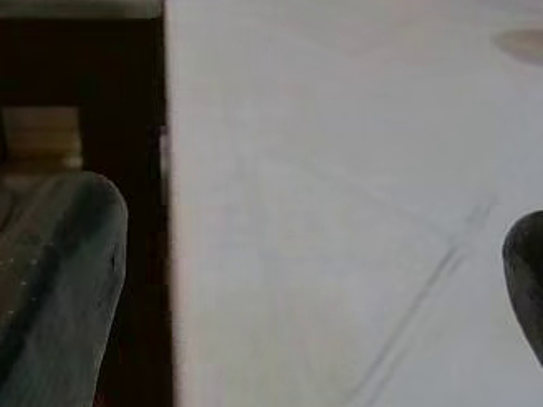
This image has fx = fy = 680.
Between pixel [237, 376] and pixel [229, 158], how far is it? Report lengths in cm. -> Looks like 11.5 cm.
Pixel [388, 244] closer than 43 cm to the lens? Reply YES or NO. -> YES
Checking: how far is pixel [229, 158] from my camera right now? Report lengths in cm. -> Maybe 26.8 cm.
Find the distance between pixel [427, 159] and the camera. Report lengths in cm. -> Looks like 27.4 cm.
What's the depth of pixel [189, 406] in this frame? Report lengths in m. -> Its depth is about 0.164 m.
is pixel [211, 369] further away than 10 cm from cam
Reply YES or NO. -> YES
